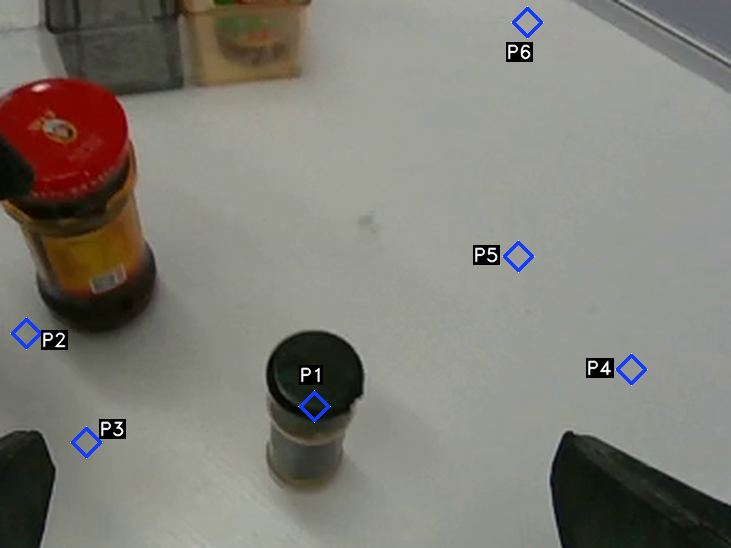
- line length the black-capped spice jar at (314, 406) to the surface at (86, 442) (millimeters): 154
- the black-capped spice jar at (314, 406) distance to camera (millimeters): 337
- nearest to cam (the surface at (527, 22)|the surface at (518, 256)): surface at (518, 256)
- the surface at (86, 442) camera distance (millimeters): 421
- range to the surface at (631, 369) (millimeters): 480
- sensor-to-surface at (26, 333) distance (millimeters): 452
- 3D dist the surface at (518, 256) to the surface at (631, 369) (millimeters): 92
